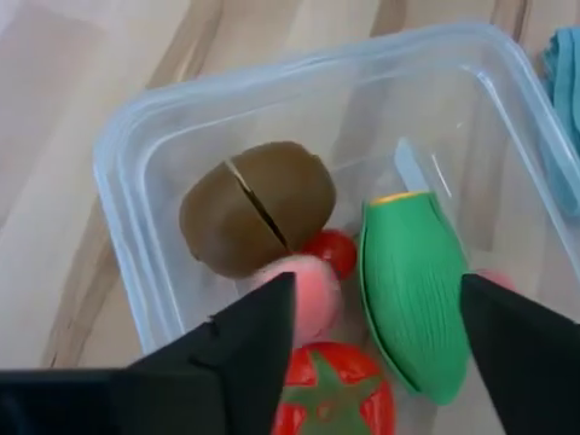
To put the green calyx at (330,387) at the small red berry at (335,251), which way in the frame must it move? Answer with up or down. Up.
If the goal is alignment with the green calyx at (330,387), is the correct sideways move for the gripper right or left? Left.
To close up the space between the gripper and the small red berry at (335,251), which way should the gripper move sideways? Left.
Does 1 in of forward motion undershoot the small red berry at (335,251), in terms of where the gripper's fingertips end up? Yep.
